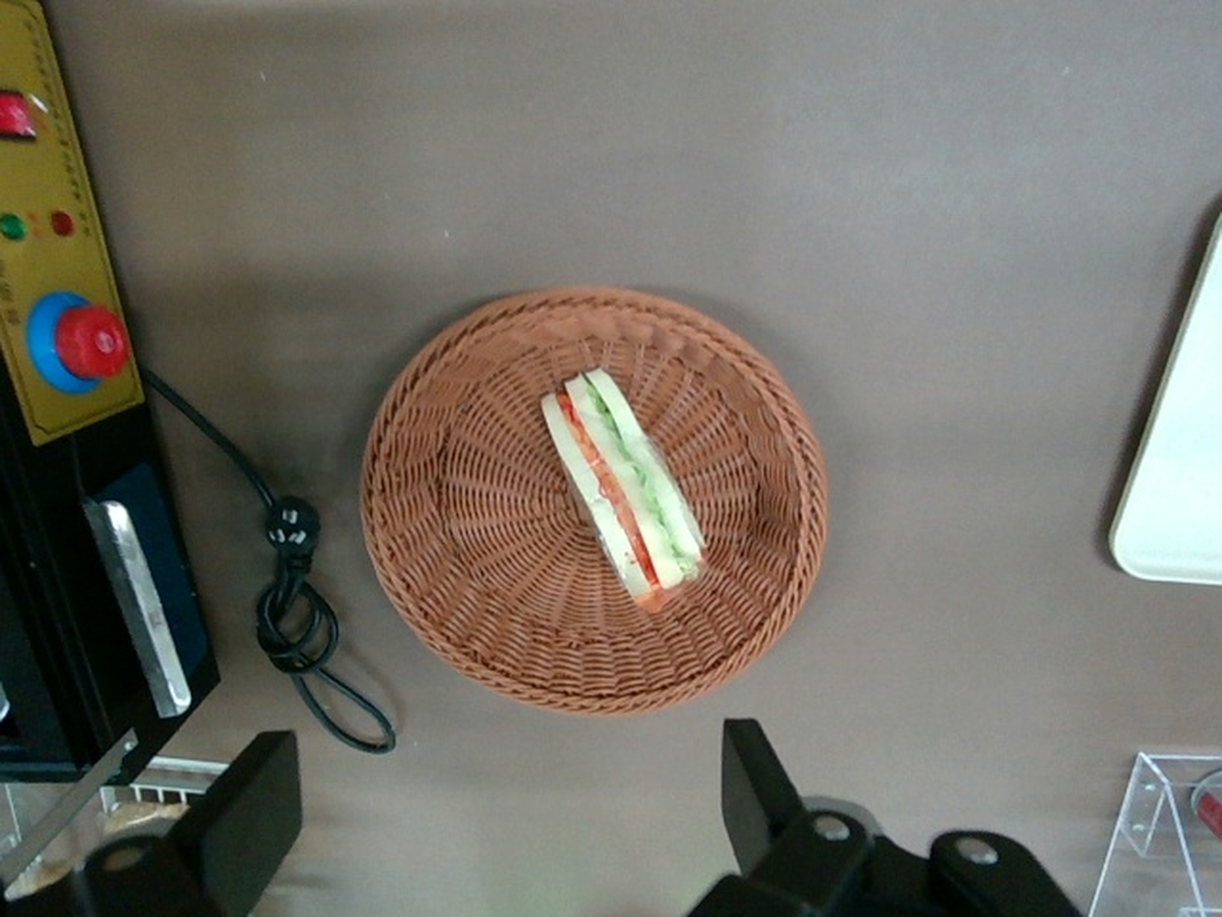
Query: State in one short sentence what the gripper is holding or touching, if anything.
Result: The gripper isn't holding or touching anything.
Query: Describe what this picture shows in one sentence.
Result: A sandwich lies in a round brown woven basket on a grey surface, with a black and gold appliance and a knotted black power cord to the left, a white tray-like object at the right, and black gripper parts along the bottom edge.
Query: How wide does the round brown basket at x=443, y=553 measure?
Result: Around 292mm
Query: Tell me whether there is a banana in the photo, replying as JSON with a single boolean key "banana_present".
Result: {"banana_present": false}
